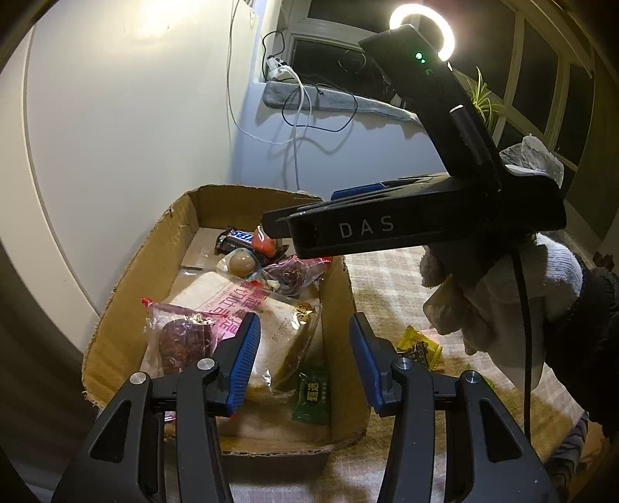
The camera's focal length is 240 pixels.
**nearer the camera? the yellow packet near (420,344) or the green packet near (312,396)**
green packet

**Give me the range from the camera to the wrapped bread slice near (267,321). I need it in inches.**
6.7

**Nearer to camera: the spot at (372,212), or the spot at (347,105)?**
spot at (372,212)

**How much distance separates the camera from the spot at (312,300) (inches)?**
9.3

